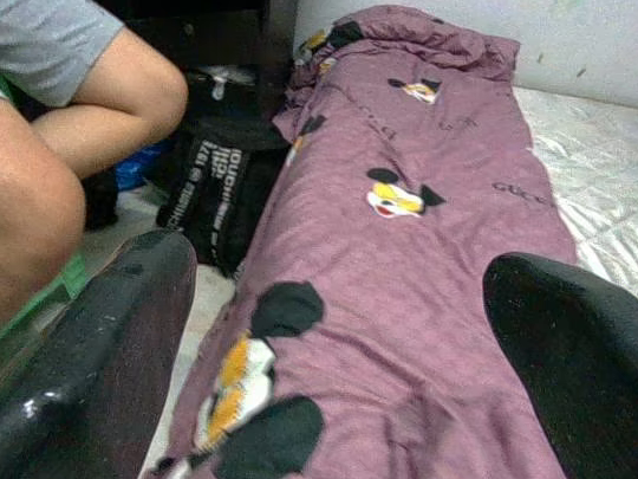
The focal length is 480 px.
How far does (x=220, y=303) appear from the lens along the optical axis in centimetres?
107.4

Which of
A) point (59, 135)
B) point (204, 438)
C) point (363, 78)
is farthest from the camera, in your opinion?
point (363, 78)

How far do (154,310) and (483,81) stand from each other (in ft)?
4.164

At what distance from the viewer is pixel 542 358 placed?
0.083m

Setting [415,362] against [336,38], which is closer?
[415,362]

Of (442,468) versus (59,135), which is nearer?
(442,468)

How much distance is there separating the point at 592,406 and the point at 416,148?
32.83 inches

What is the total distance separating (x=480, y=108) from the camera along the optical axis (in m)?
1.054

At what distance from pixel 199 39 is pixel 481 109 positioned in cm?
63.3

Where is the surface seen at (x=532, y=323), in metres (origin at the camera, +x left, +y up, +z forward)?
(-0.038, -0.015, 0.086)

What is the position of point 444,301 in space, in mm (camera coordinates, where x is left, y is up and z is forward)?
(-147, -72, 559)

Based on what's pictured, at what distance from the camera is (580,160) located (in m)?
0.992

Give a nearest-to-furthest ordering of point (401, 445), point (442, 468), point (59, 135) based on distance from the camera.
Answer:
point (442, 468) < point (401, 445) < point (59, 135)

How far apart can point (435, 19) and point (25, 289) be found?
1.147 meters

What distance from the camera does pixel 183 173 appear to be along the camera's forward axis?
1.078 m

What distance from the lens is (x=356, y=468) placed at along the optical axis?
38.5 cm

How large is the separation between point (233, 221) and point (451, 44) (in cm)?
72.2

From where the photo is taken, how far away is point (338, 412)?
424mm

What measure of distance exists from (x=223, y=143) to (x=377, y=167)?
1.341 feet

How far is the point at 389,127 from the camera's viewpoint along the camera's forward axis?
0.918m

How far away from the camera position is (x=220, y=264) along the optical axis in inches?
44.38

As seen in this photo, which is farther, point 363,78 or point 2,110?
point 363,78

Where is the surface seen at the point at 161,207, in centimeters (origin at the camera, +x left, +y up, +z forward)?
(39.6, 8.0, 118.2)
